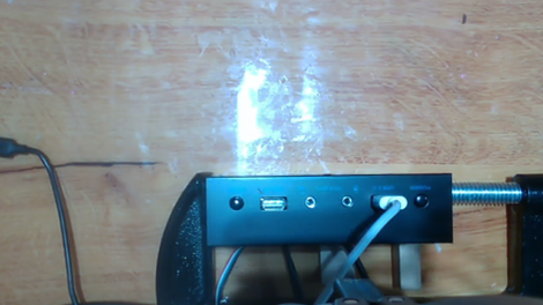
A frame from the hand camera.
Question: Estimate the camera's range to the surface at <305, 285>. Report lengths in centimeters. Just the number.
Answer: 38.8

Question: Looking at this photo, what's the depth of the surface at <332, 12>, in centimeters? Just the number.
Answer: 40.0

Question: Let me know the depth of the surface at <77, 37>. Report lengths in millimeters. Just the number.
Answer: 394

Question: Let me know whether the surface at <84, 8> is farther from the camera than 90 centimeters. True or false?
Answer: False.

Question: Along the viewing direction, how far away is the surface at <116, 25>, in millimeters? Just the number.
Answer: 395

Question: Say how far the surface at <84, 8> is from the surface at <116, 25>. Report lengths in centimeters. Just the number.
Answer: 2.6

